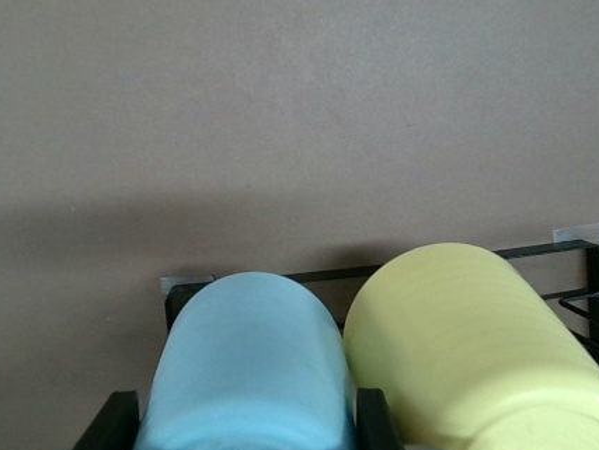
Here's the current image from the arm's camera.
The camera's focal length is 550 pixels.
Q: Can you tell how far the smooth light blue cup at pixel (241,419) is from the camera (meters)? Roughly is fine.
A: about 0.12 m
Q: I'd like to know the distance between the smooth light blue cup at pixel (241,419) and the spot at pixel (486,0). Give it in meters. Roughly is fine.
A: about 0.24 m
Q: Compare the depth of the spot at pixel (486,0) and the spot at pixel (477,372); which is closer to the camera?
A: the spot at pixel (477,372)
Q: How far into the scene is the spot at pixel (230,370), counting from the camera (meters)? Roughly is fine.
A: about 0.14 m
